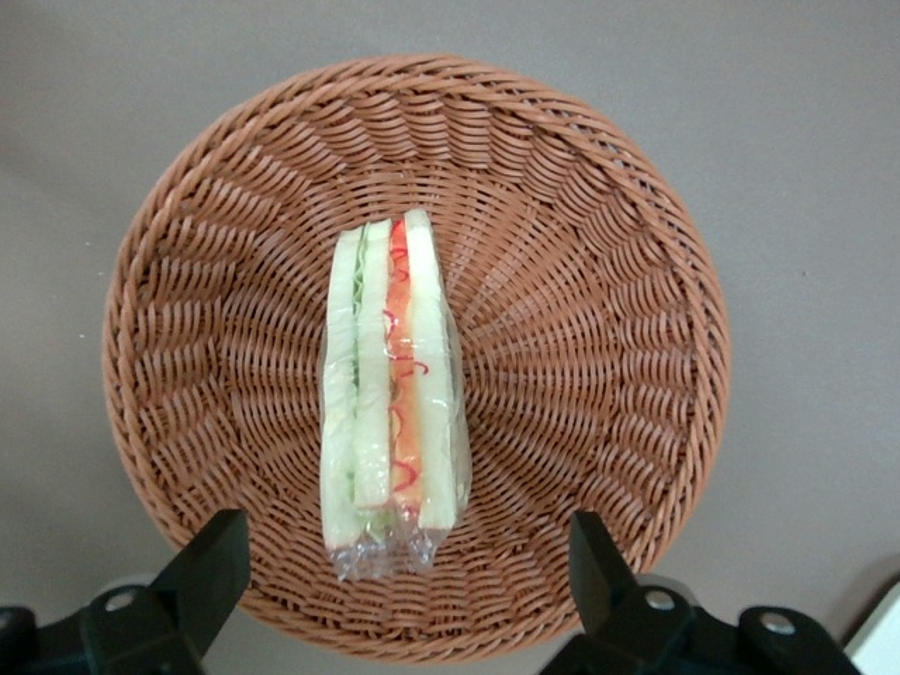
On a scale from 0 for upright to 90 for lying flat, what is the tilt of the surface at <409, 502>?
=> 64°
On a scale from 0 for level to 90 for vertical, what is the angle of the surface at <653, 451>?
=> 65°
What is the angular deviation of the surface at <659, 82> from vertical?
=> 90°
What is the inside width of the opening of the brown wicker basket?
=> 11 inches
